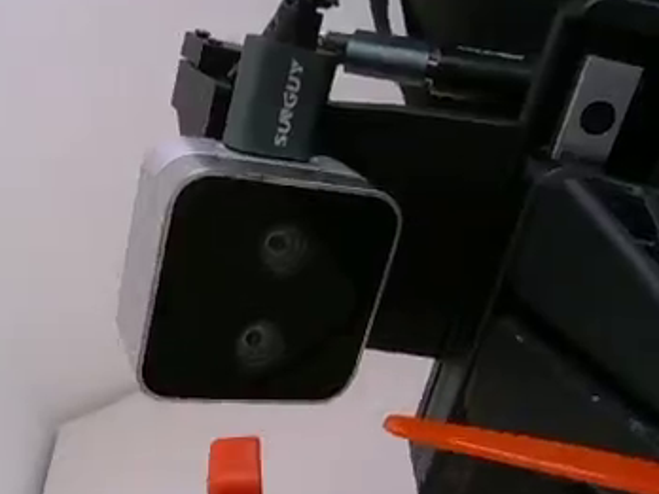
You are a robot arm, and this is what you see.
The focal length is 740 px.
Of the point at (387, 139) and the point at (42, 167), which one is farther from the camera? Reply in plain English.
=> Of the pair the point at (42, 167) and the point at (387, 139), the one farther out is the point at (42, 167).
Can you tell if the point at (654, 335) is more than 7.6 cm away from the camera? Reply YES or NO.
=> YES
Tell me the distance between the camera and the point at (544, 137). Use centimetres. Reply in plain English.
=> The point at (544, 137) has a depth from the camera of 14.3 cm.
For the log: distance between the point at (544, 137) and the point at (230, 97), in centimetres? Reply in plain English.
=> distance from the point at (544, 137) to the point at (230, 97) is roughly 5.9 cm
Depth of the point at (544, 108) from the viewer, in centimetres? Reply in plain English.
=> Along the camera's viewing axis, the point at (544, 108) is 14.1 cm out.
From this vantage point, how far off is the point at (230, 97), in centimetres? Reply in plain English.
=> The point at (230, 97) has a depth from the camera of 13.1 cm.
Judging from the image, how far is the point at (654, 335) from the point at (42, 167), in centimetres? Reply in plain English.
=> The real-world distance between the point at (654, 335) and the point at (42, 167) is approximately 86.9 cm.
Need depth of the point at (226, 301) from the camera. Use centimetres. Reply in plain English.
=> The camera is separated from the point at (226, 301) by 12.3 cm.
